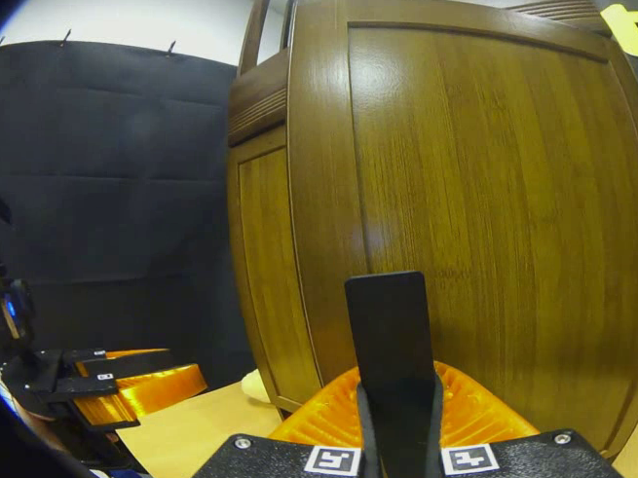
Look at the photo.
- how far apart pixel column 475, row 192 and pixel column 148, row 208
Report lengths in centimeters.
- approximately 115.8 cm
- how far apart pixel column 337, row 186 and pixel column 297, row 233
Report lengths in centimeters.
- approximately 3.4 cm
- how far apart pixel column 516, row 269 and pixel column 454, row 300
Report lengths in centimeters.
- approximately 4.1 cm
- Pixel column 475, row 192 or pixel column 148, row 208: which one is nearer the camera?
- pixel column 475, row 192
- Range to pixel column 516, row 269 (centimeters)?
- approximately 14.3 cm
- Camera distance of pixel column 337, row 186 (centimeters)?
- approximately 15.9 cm
- What's the camera depth reading for pixel column 581, row 91 (centimeters)?
- approximately 12.5 cm
- What's the z-distance of pixel column 297, row 233 from the camera (centimeters)?
- approximately 16.3 cm
